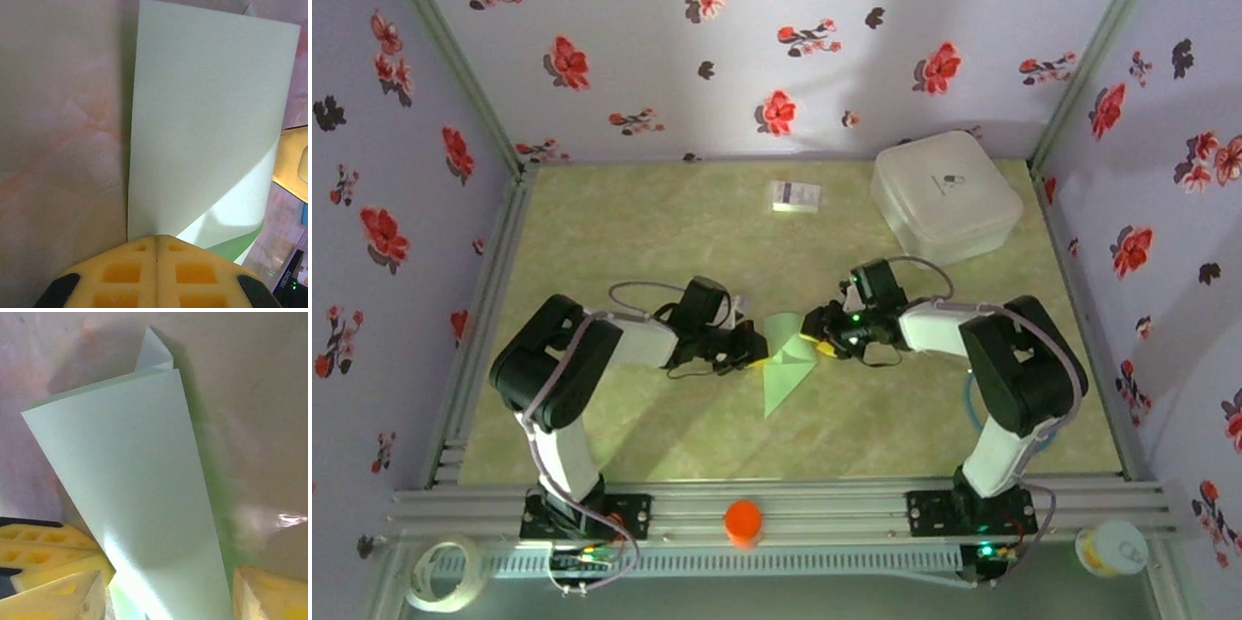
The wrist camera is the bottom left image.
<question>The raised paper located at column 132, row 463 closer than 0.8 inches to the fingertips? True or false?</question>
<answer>False</answer>
